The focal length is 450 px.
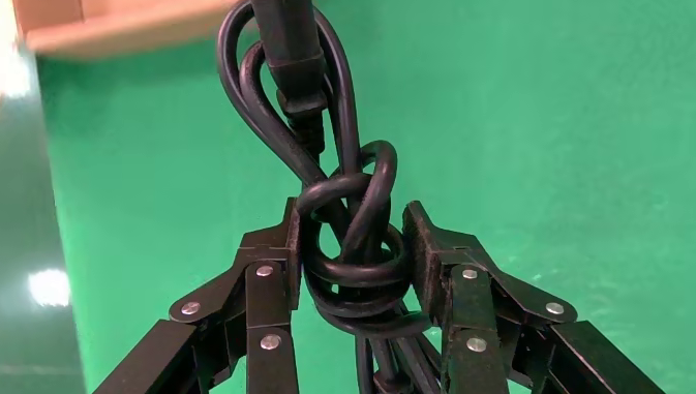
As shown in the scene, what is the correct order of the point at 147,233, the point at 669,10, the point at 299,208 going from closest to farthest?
1. the point at 299,208
2. the point at 669,10
3. the point at 147,233

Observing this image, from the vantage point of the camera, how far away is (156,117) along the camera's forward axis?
0.316 meters

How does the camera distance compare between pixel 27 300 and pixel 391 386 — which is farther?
pixel 27 300

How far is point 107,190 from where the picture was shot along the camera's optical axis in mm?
329

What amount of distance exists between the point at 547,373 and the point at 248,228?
241mm

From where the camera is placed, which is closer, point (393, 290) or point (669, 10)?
point (393, 290)

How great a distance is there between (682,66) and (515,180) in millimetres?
108

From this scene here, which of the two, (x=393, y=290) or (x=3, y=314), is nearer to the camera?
(x=393, y=290)

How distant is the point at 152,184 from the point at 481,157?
229 mm

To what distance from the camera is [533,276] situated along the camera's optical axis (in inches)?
11.28

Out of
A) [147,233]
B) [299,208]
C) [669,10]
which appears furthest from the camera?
[147,233]

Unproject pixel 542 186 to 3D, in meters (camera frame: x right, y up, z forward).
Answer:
(0.119, 0.006, 0.280)

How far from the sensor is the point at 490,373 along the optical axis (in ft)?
0.288

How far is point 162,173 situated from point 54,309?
0.155m

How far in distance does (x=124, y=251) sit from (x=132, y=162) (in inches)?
2.70

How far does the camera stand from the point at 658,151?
26.8 centimetres

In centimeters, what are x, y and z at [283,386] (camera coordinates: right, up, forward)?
(-1.2, -3.5, 8.3)

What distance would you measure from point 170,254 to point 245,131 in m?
0.109

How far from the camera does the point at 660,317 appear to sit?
278mm

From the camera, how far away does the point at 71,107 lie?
0.325 metres

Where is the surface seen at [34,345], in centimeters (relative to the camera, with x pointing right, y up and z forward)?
(-26.3, -12.5, 36.0)

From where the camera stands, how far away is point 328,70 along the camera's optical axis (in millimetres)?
153

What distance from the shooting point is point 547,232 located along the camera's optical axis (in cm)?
28.3
